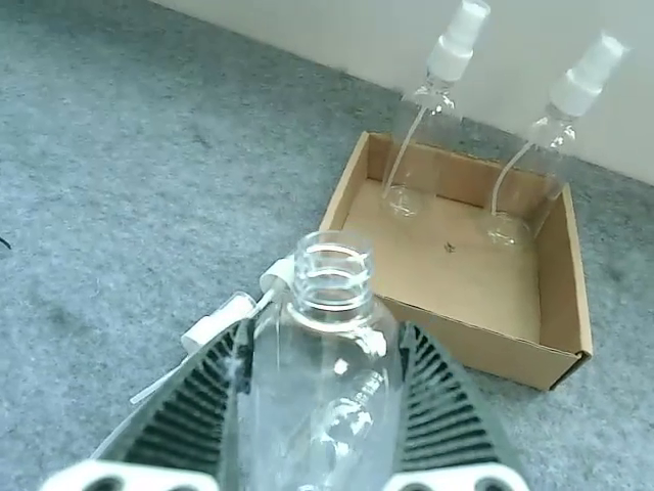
[request] Give the range difference of point (282, 90) relative to point (207, 259). [m]
[reply] 0.157 m
[request] Looking at this photo, would you say point (275, 179) is nearer to the camera than point (369, 386)?
[reply] nope
[request] Depth to point (122, 406), please. [m]
[reply] 0.229 m
[request] I'd like to know which is nearer the camera: point (346, 141) or point (379, 341).
[reply] point (379, 341)
[request] Could you work out the distance between point (122, 406) and point (379, 341)? [m]
[reply] 0.173 m
[request] I need the actual distance from point (282, 90) to point (369, 386), not the on-screen one. [m]
[reply] 0.398 m
